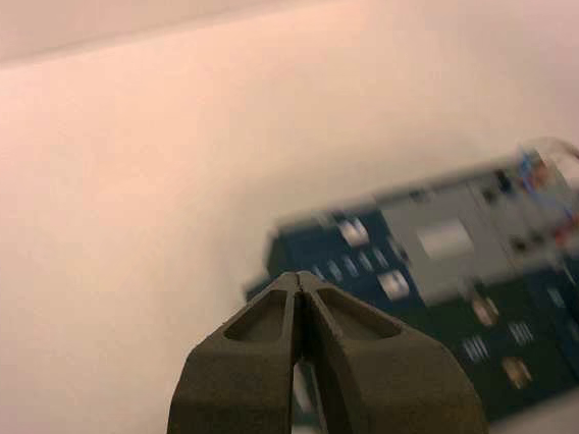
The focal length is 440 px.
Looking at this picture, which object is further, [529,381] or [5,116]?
[5,116]

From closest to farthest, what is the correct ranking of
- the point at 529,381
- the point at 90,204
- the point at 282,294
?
the point at 282,294 → the point at 529,381 → the point at 90,204

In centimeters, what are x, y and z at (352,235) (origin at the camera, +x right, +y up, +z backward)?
(5.7, -1.7, -41.0)

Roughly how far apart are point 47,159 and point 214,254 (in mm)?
228

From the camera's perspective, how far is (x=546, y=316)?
1.325ft

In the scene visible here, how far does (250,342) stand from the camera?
88mm

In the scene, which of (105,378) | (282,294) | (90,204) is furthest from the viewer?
(90,204)

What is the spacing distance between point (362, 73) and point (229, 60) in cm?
18.3

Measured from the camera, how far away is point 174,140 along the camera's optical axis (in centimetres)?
53.0

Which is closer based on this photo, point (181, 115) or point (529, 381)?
point (529, 381)

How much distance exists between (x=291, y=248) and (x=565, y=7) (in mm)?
663

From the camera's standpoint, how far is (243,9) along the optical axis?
0.635 metres

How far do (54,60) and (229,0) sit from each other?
0.250 m

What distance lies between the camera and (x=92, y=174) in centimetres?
49.8

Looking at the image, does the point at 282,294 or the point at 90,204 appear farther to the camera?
the point at 90,204

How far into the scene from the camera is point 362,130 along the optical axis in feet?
1.874

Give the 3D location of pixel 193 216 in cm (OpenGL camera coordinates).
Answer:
(-10.9, 0.1, -49.2)

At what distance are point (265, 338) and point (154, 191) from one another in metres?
0.439

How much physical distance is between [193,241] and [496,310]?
305 mm

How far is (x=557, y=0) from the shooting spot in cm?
73.1

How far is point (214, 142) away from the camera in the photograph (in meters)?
0.536

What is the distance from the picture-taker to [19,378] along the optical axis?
0.402 meters

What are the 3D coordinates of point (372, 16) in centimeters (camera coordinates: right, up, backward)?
(12.3, 30.0, -66.1)
